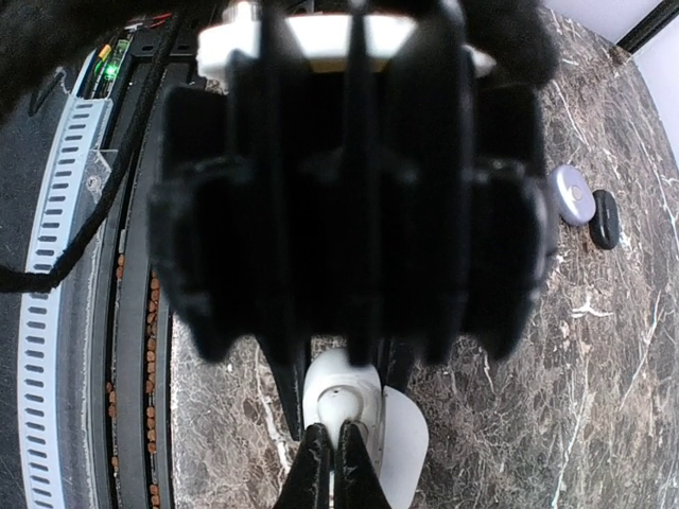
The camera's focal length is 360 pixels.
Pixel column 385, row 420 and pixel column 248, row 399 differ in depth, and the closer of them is pixel column 385, row 420.
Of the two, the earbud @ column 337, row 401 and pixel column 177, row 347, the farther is pixel column 177, row 347.
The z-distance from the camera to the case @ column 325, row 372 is 0.101 m.
